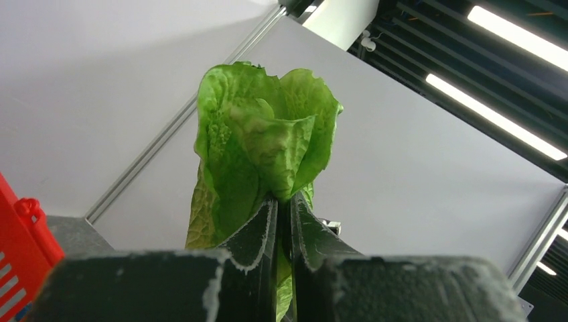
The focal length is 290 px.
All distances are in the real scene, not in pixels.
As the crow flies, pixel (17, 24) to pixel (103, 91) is 0.208 meters.
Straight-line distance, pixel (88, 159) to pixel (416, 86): 2.630 meters.
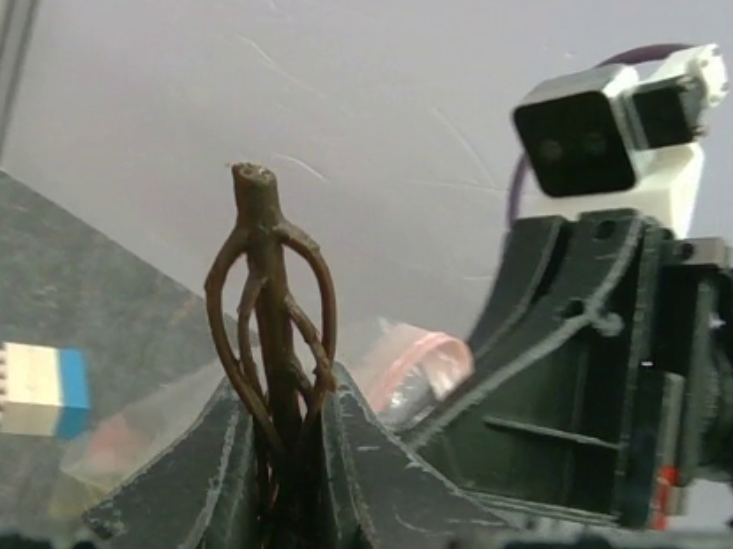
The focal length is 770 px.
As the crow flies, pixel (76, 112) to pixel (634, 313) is 0.717 meters.
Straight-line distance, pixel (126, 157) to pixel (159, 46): 0.126 meters.
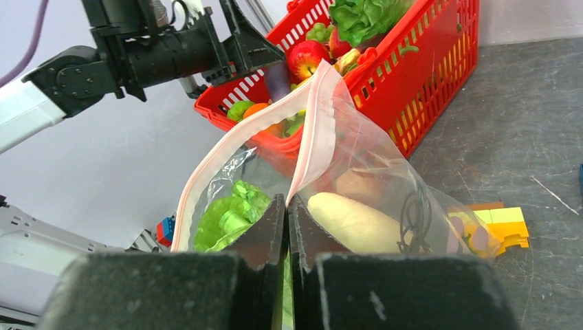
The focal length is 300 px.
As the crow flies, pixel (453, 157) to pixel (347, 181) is 0.384 meters.
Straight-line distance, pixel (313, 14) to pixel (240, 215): 0.549 meters.
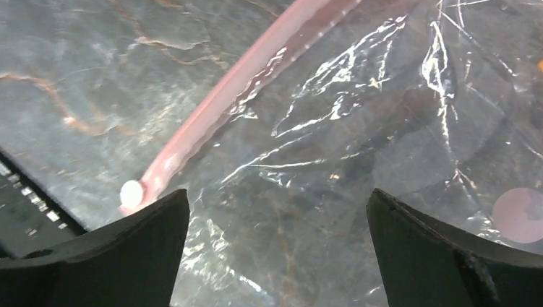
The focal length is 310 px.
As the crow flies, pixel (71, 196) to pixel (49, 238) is 0.032 meters.
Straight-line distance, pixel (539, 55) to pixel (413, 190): 0.102 meters.
